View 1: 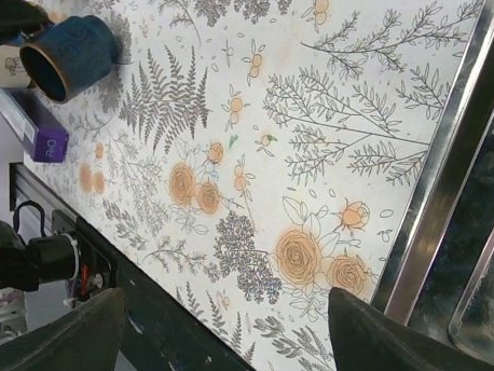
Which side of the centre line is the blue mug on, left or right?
Left.

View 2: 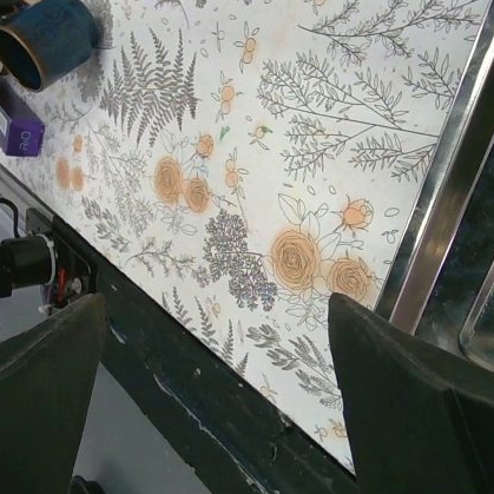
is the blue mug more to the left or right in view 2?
Left.

